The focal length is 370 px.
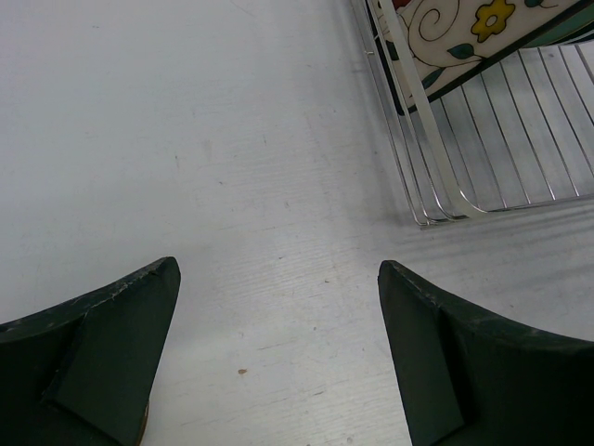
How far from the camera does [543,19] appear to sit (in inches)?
10.25

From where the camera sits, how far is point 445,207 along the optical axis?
1.231 ft

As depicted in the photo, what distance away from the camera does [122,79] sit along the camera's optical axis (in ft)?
1.186

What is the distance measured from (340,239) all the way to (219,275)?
11.7 centimetres

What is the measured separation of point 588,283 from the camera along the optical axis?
0.376 meters

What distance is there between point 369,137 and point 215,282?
0.217 metres

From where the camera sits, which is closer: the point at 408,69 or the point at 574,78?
the point at 408,69

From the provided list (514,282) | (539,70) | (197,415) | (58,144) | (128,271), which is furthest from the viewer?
(539,70)

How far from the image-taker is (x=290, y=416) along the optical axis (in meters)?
0.297

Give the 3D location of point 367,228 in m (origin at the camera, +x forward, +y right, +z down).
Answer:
(0.355, 0.075, 0.002)

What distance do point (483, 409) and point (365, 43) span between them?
17.07 inches

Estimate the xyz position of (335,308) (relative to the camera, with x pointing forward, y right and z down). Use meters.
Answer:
(0.329, 0.041, 0.074)

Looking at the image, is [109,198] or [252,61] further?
[252,61]

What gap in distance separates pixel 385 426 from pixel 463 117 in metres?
0.333

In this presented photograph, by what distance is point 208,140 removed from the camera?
1.170 feet

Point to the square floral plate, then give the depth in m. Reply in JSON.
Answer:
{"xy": [464, 28], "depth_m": 0.312}

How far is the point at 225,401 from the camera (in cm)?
29.3

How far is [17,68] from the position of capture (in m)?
0.348
